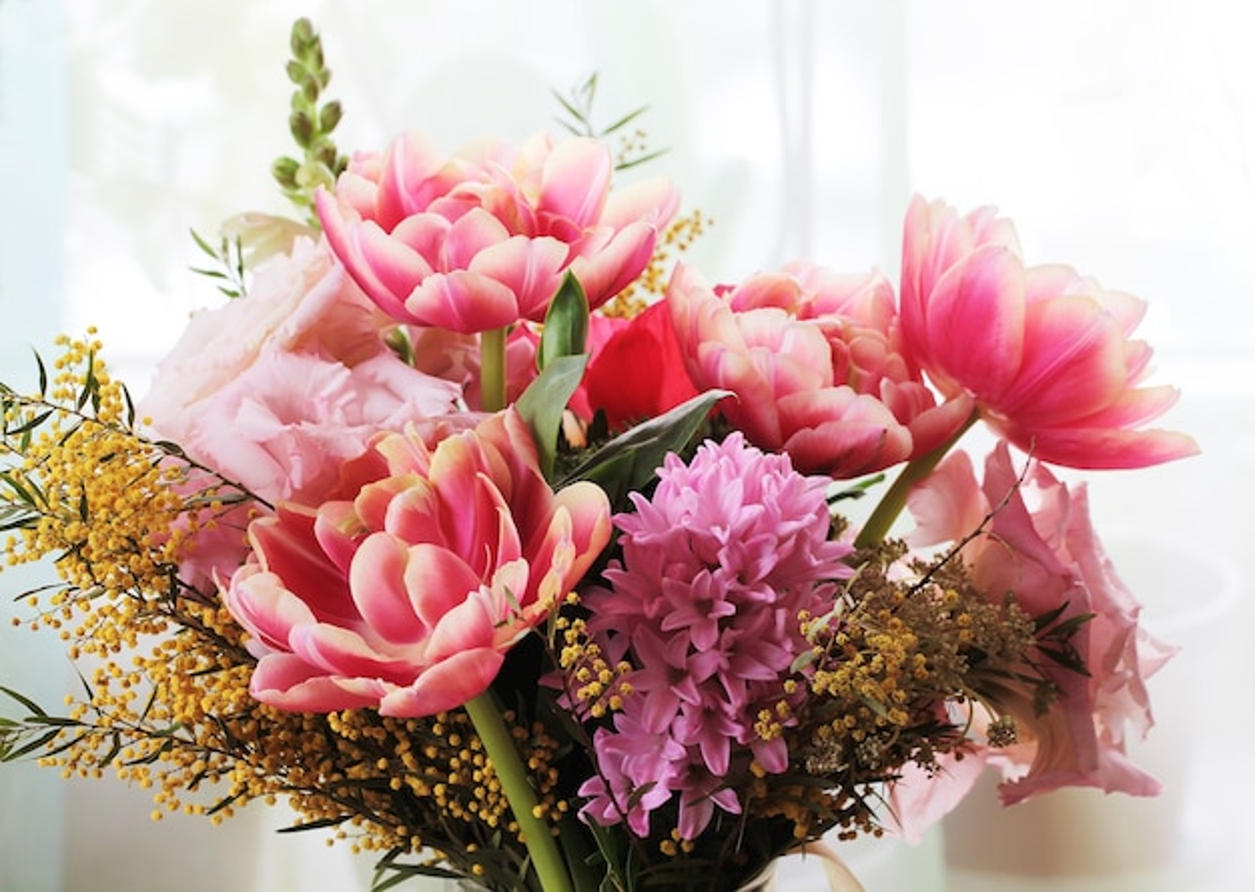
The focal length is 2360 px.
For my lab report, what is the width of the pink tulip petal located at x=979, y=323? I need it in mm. 26 millimeters.
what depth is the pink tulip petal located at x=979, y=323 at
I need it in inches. 25.3 inches.
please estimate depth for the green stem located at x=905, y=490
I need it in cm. 68.0 centimeters.
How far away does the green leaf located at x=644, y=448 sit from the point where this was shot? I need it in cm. 60.8 centimeters.
